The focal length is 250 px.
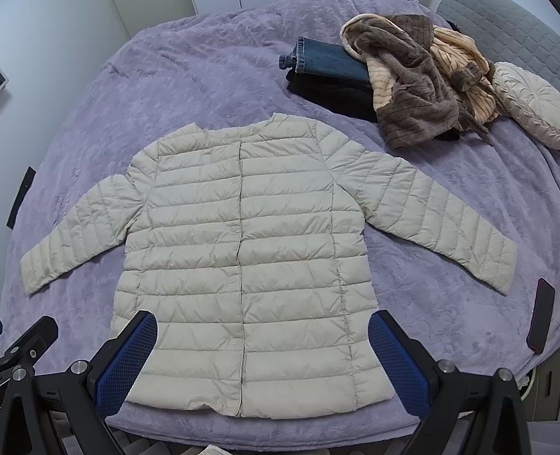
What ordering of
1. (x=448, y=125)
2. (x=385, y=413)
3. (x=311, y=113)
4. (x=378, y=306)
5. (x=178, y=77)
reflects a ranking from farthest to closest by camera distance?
(x=178, y=77) → (x=311, y=113) → (x=448, y=125) → (x=378, y=306) → (x=385, y=413)

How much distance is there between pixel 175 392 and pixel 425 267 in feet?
1.208

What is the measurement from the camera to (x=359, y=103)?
0.512m

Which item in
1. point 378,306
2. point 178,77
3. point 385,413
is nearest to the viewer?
point 385,413

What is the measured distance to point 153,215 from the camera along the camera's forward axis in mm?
391

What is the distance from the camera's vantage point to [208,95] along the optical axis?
1.902ft

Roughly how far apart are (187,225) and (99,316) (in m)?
0.232

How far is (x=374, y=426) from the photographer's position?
21.2 cm

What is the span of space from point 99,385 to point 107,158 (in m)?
0.618

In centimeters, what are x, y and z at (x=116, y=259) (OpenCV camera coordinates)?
(-29.1, 5.4, 37.9)

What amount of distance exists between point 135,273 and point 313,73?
52.9 centimetres

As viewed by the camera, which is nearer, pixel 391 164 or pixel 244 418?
pixel 244 418

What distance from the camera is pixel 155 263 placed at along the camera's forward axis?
1.103ft

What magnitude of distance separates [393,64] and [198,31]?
722mm

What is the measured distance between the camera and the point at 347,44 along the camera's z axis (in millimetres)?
479

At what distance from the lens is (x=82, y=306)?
1.116 ft

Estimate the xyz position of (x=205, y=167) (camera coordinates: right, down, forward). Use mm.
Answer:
(-129, -106, 416)

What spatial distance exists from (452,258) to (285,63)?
51.2 centimetres

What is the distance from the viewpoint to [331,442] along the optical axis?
21.2cm

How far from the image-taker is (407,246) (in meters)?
0.333

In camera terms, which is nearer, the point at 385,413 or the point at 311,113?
the point at 385,413

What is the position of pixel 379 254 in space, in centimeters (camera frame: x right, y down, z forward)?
(14.1, 3.7, 33.2)

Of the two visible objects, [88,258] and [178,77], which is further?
[178,77]
